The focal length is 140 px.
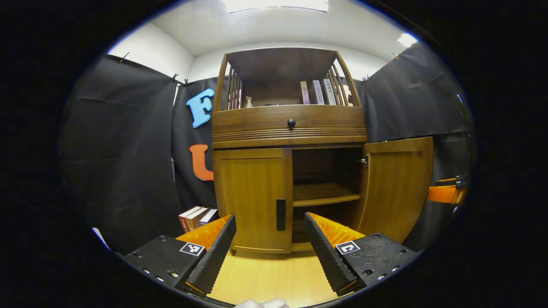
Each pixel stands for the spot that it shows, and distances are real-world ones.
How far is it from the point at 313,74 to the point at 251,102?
0.42m

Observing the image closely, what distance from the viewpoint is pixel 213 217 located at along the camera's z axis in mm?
495

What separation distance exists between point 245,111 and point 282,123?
0.13 metres

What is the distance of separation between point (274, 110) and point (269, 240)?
1.728 ft

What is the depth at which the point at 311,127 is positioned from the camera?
1.309 ft

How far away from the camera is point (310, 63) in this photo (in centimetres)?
54.2

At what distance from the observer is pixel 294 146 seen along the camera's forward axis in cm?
40.6

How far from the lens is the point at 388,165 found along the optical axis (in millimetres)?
278

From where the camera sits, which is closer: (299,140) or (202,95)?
(299,140)

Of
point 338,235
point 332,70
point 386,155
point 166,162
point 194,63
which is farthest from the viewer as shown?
point 194,63

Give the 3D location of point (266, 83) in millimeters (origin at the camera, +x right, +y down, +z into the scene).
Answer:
(-33, -515, 749)

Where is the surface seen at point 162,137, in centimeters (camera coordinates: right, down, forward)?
(-77.1, -14.3, 72.7)

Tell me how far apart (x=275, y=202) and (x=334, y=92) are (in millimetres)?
643

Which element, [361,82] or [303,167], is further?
[361,82]

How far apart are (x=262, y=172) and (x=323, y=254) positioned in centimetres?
34.7

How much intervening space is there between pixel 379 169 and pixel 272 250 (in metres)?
0.52

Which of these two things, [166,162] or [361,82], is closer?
[166,162]

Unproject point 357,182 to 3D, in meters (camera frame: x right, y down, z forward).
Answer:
(0.328, 0.115, 0.441)

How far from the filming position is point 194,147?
861mm

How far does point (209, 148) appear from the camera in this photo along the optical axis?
0.87 meters

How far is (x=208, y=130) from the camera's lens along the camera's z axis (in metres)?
0.87

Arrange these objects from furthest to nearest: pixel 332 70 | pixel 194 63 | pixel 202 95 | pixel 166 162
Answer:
pixel 194 63, pixel 202 95, pixel 166 162, pixel 332 70

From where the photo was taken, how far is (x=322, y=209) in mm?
728
